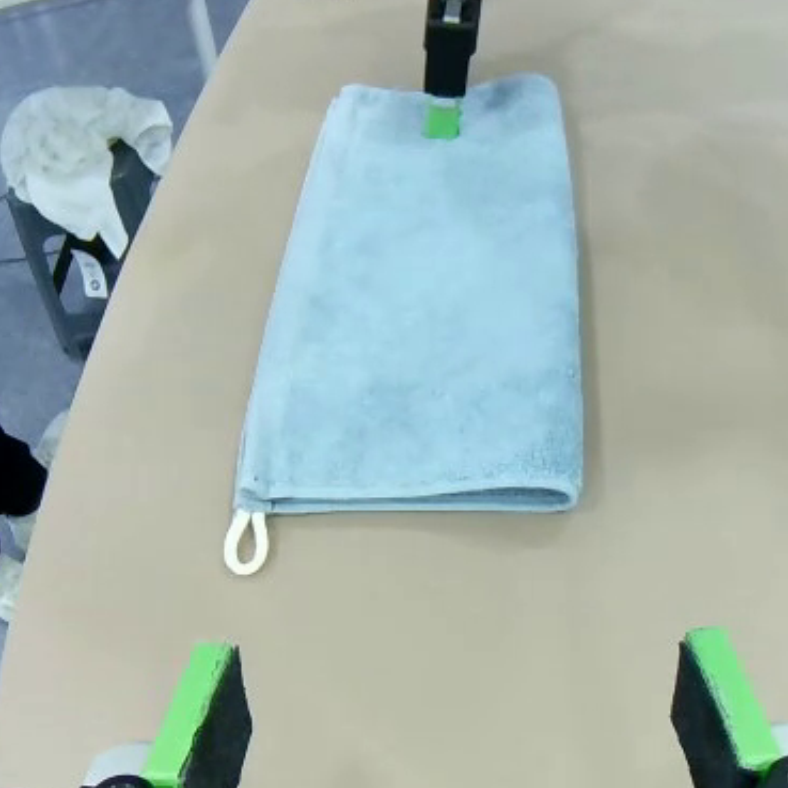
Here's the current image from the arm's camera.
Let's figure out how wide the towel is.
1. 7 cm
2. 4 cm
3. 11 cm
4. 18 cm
4.
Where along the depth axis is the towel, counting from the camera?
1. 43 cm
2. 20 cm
1.
